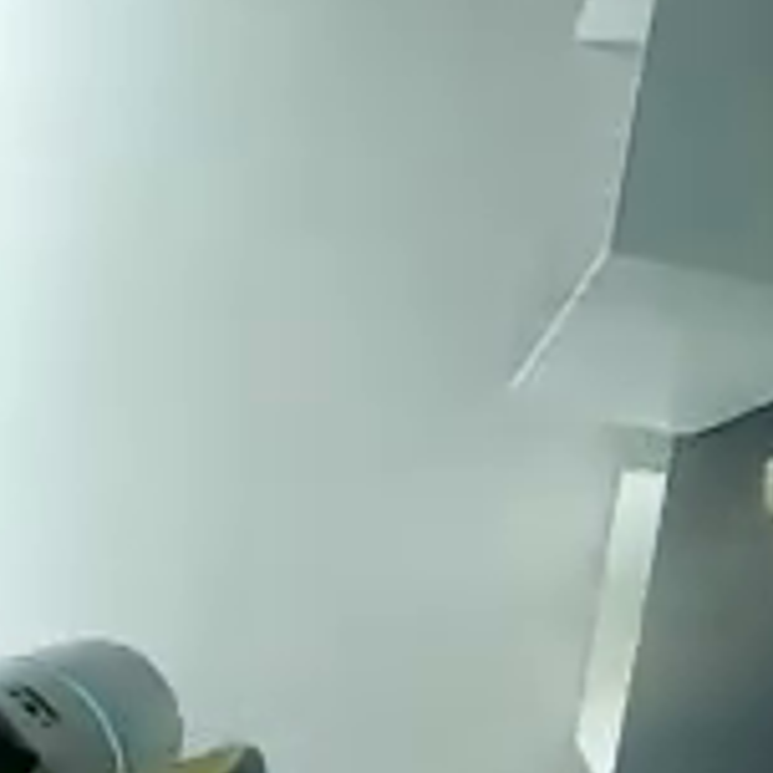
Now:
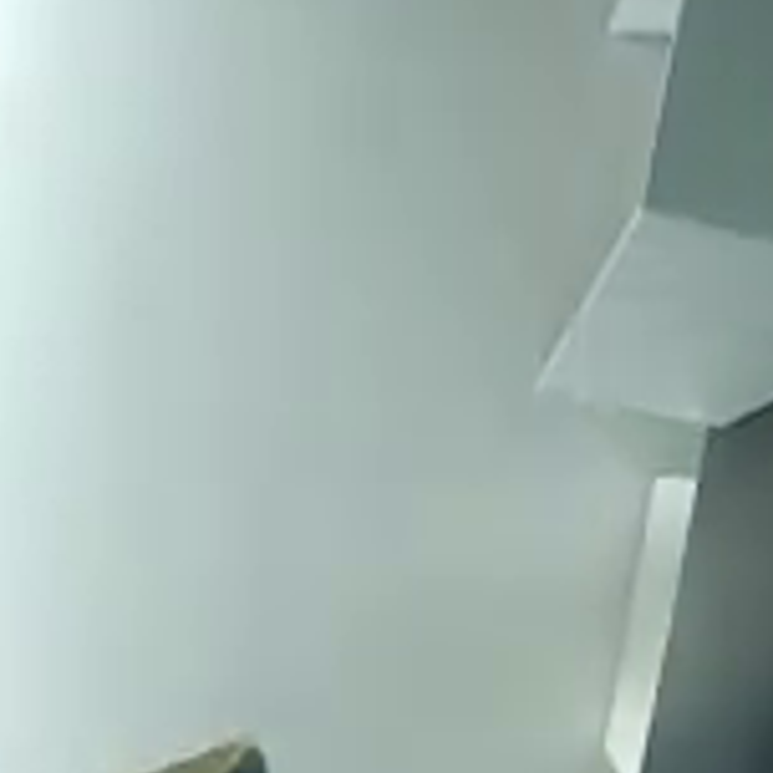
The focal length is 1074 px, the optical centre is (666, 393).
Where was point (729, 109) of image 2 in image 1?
[698, 145]
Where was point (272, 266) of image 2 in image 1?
[239, 266]
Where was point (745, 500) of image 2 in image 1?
[714, 509]
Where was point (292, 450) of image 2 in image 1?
[262, 450]
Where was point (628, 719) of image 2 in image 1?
[599, 715]
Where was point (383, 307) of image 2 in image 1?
[351, 306]
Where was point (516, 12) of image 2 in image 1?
[481, 8]
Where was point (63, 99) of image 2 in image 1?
[29, 100]
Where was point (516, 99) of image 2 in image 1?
[481, 95]
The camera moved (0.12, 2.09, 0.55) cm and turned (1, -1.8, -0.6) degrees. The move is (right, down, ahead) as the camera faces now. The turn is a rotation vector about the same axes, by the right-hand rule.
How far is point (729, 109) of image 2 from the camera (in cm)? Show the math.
In image 1: (698, 145)
Lens distortion: too large to triangulate
Estimated depth ≈ 40.5 cm
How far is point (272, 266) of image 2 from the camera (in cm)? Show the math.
In image 1: (239, 266)
Lens distortion: too large to triangulate
Estimated depth ≈ 154.8 cm
